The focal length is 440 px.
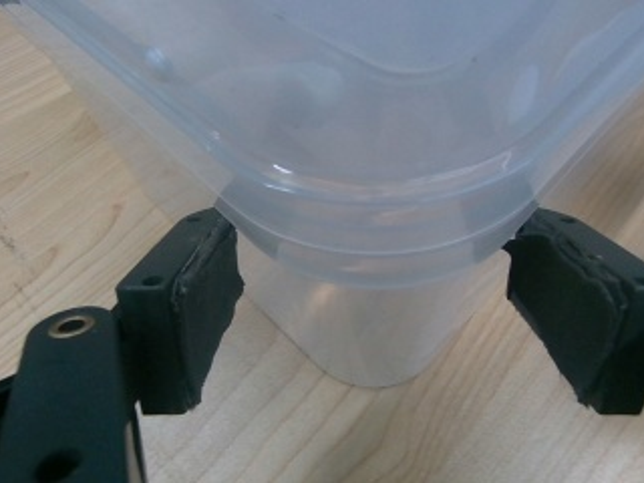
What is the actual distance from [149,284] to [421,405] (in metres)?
0.110

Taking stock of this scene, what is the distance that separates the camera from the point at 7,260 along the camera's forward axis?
0.663ft

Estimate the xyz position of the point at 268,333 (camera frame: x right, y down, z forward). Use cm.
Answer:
(-2.0, 3.5, 17.0)

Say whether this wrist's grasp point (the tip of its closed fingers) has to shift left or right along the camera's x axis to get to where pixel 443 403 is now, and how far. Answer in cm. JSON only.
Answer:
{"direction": "right", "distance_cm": 2.7}

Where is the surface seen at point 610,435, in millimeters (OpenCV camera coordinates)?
(95, 64, 138)

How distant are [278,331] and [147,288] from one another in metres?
0.103

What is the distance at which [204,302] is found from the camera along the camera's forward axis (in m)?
0.081

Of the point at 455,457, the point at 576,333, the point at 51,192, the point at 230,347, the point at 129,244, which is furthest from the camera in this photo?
the point at 51,192

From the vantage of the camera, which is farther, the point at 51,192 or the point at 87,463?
the point at 51,192

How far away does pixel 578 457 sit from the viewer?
0.446 ft

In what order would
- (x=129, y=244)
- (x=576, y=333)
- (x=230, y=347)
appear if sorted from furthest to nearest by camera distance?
1. (x=129, y=244)
2. (x=230, y=347)
3. (x=576, y=333)

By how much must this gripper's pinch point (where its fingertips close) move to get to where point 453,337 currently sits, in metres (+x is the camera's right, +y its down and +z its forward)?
(0.034, 0.034, 0.051)

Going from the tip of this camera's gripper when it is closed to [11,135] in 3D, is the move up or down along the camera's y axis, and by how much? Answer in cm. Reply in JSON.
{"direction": "up", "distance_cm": 6.1}

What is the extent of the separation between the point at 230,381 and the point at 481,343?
0.094 meters

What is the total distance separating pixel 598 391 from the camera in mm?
75

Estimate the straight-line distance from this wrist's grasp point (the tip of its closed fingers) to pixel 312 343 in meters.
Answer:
0.051

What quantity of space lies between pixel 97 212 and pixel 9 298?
5.1 centimetres

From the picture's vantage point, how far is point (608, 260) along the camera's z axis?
0.076 meters

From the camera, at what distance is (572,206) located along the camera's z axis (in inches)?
7.42

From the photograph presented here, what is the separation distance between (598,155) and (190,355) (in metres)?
0.210

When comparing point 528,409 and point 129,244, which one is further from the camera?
point 129,244

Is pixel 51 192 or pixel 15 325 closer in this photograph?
pixel 15 325

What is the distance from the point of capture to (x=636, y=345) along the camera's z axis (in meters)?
0.070

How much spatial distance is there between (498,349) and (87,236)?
18.4cm

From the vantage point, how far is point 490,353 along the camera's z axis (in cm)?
15.7

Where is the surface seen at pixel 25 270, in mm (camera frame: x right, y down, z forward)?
(-131, 13, 198)

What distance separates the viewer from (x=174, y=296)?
7.3 cm
